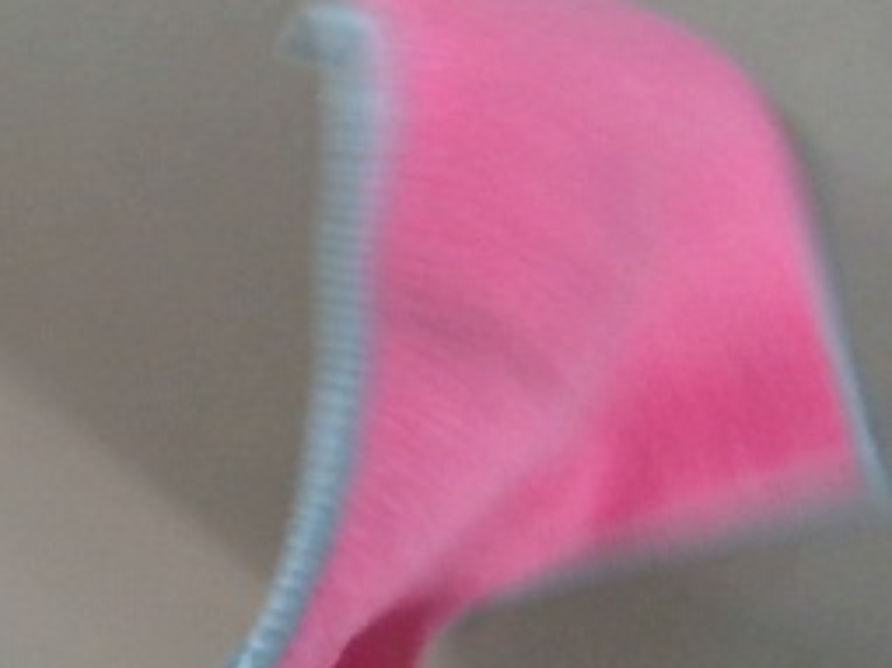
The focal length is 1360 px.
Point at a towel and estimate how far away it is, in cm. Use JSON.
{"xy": [515, 442], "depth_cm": 27.3}
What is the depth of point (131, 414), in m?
0.395
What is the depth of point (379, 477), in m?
0.225
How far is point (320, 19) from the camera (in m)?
0.348
